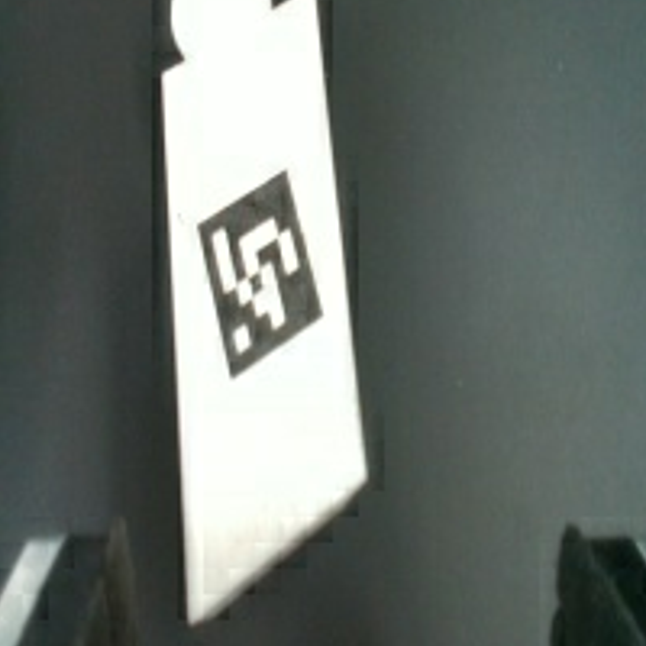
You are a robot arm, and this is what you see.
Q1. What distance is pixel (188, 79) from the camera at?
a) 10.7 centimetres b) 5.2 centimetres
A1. a

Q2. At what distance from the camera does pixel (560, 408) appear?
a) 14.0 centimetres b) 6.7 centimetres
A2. a

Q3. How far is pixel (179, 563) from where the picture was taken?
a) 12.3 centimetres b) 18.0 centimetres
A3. a

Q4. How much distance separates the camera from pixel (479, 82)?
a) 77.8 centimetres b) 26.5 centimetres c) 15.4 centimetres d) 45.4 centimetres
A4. c

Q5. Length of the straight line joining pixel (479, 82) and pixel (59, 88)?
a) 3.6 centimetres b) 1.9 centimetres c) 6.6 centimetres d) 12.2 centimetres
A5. d

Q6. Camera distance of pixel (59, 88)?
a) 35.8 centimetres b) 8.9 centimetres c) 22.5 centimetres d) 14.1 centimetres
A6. d

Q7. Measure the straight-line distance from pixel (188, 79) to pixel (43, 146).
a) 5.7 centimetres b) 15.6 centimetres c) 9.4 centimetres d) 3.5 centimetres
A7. a

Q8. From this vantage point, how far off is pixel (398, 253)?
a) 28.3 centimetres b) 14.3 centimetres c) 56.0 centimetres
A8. b

